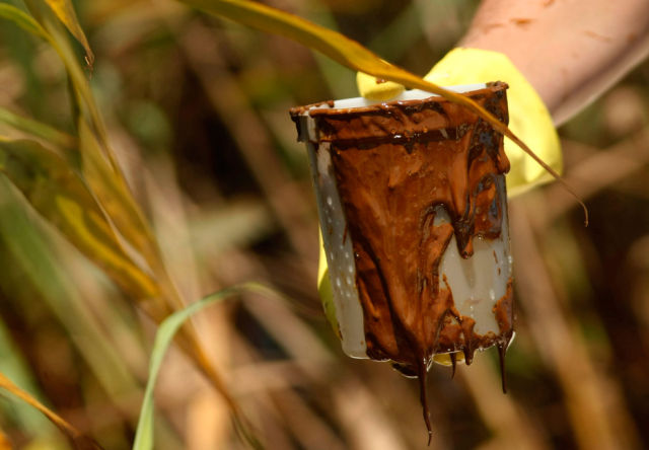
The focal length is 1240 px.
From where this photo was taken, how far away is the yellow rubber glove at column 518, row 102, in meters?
Maybe 0.683m.

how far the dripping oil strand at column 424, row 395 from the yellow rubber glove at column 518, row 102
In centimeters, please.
The distance is about 21.2cm.

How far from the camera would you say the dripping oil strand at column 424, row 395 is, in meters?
Around 0.539m.

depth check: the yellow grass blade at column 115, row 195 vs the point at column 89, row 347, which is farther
The point at column 89, row 347 is farther.

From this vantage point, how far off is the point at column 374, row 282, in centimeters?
Depth: 54.2cm.

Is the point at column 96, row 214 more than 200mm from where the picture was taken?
yes

